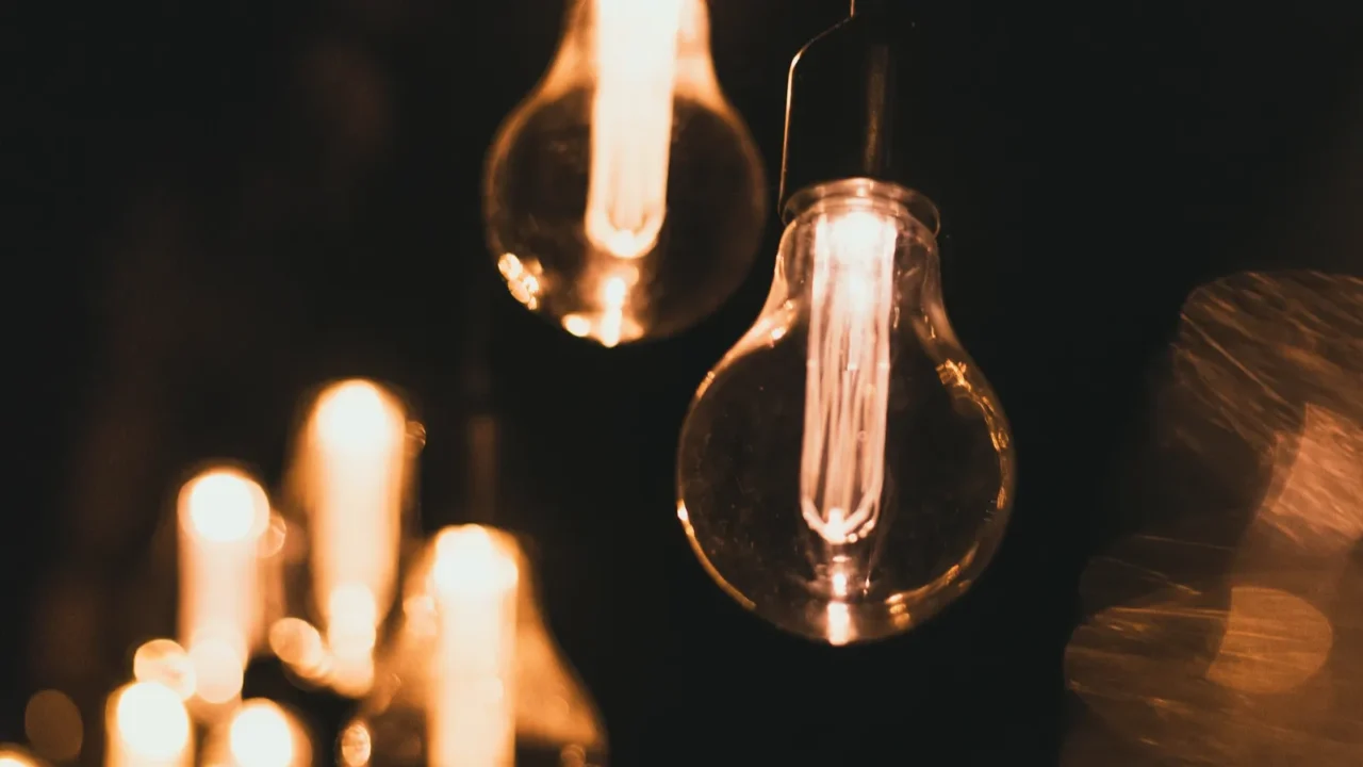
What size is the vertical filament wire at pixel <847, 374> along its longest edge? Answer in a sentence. It's about 6.4 cm long.
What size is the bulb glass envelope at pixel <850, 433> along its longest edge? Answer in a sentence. It's about 8.8 cm long.
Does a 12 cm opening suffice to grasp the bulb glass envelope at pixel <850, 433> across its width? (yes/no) yes
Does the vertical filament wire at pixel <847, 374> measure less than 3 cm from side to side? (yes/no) yes
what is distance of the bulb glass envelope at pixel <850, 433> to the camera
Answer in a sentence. I'd say 37.4 cm.
